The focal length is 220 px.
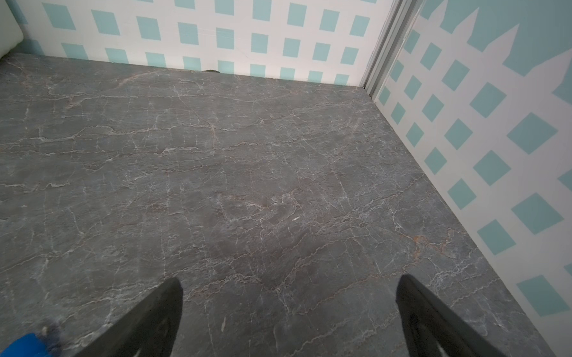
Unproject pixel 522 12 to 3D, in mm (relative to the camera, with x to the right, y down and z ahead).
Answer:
(267, -174, 236)

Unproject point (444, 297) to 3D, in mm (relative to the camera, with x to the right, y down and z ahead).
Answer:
(141, 98, 193)

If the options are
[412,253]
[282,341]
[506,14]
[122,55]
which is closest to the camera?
[282,341]

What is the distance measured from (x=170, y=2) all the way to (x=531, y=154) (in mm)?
526

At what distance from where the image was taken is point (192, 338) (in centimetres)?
14.6

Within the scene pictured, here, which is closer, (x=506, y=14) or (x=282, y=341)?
(x=282, y=341)

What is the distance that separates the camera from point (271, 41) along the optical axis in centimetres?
40.7

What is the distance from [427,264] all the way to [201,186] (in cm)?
23.5

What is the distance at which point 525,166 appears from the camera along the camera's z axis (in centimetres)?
23.9

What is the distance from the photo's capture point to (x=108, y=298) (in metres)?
0.151

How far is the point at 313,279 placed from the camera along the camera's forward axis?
0.183 metres

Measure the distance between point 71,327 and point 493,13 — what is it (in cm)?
50.1

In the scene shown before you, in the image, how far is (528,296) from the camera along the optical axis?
0.237m

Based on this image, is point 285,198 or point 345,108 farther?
point 345,108

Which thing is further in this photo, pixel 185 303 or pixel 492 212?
pixel 492 212

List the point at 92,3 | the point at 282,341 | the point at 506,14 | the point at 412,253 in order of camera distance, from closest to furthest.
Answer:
1. the point at 282,341
2. the point at 412,253
3. the point at 506,14
4. the point at 92,3

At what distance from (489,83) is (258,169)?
0.309 meters

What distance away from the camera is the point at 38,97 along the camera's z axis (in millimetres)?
262

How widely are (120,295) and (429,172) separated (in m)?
0.415

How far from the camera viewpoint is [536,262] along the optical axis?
9.11 inches

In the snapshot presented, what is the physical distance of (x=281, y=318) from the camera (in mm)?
162

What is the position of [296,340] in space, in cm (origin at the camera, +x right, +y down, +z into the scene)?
(0.8, 10.6, 15.5)

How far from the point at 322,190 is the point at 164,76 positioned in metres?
0.304
